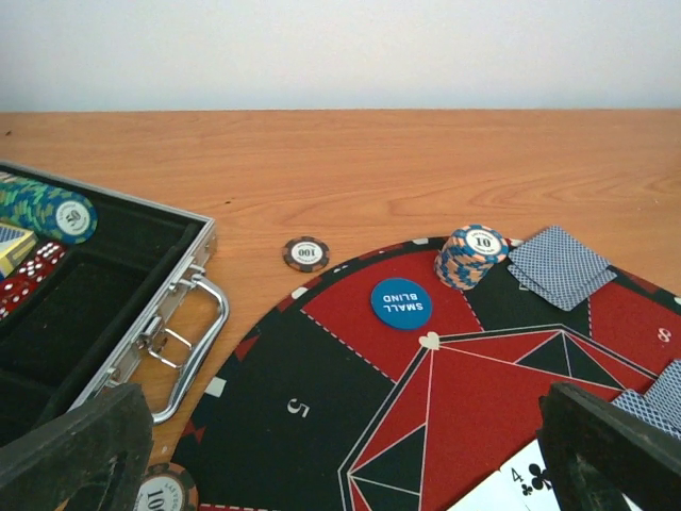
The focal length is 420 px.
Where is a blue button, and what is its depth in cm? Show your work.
Pixel: (400, 302)
Edge pixels: (371, 303), (431, 303)
Span in the image = 431 - 371 = 60 px
Real span ~ 4.8 cm
Distance = focal length * real span / span in the image = 420 * 4.8 / 60 = 33.6 cm
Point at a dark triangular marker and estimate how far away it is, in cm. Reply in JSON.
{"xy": [396, 468], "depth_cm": 24.4}
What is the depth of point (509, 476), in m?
0.246
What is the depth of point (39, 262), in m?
0.296
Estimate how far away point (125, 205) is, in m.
0.335
